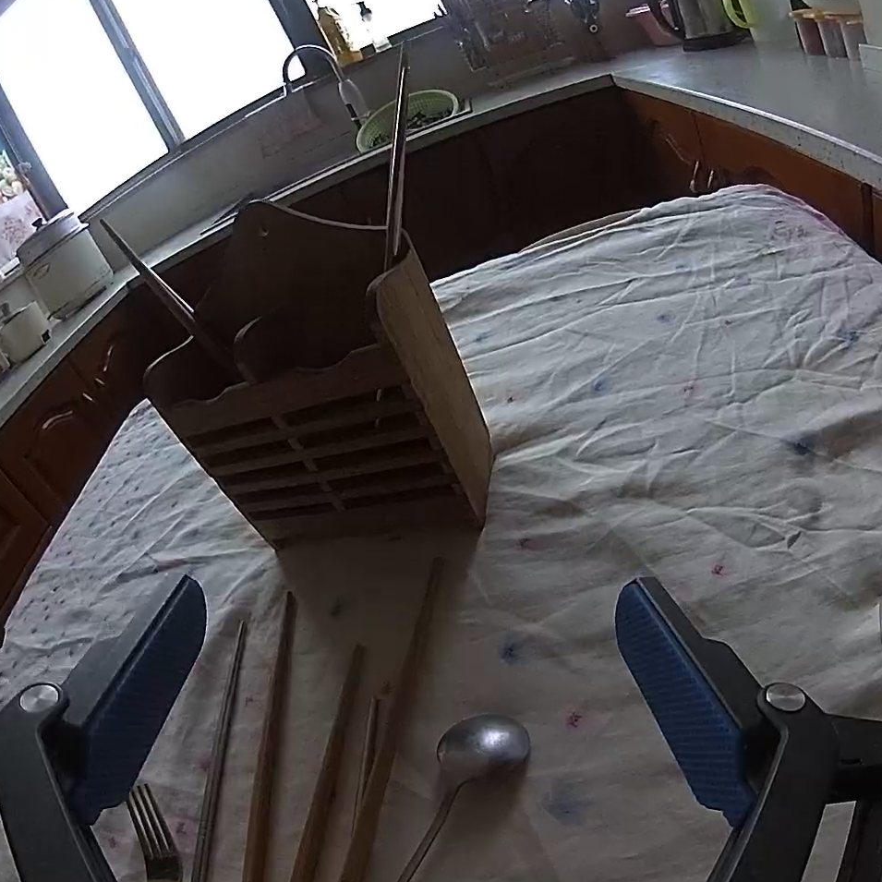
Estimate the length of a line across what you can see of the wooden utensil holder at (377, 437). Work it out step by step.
Physical size ≈ 17.9 cm
Edge pixels: (299, 215), (329, 536)
Size in the image = √((329 − 299)² + (536 − 215)²) = 322 px
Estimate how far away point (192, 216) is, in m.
1.931
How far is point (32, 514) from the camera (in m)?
1.039
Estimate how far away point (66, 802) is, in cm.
5.0
